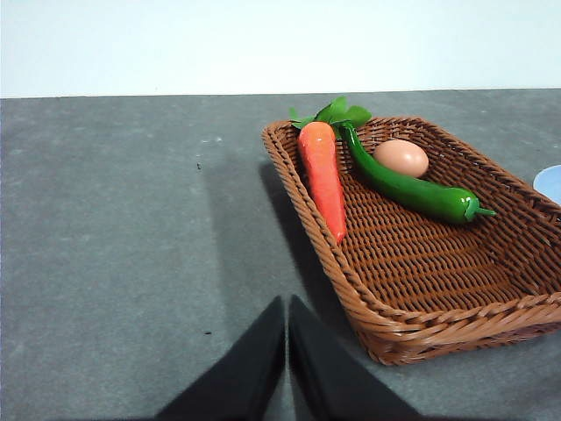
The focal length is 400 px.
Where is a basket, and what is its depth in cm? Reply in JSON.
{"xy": [422, 324], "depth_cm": 19.8}
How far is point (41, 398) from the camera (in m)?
0.23
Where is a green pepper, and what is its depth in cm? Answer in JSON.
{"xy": [407, 189], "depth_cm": 37.9}
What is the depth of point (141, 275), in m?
0.31
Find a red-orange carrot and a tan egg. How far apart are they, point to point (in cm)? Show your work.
Red-orange carrot: at (323, 175), depth ≈ 36.6 cm
Tan egg: at (401, 157), depth ≈ 41.7 cm
Gap in the image plane ≈ 9.0 cm
Depth gap = 41.7 − 36.6 = 5.1 cm
Distance = √(gap in the image plane² + depth gap²) = √(9.0² + 5.1²) = 10.3 cm
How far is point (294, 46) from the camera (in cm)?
70.8
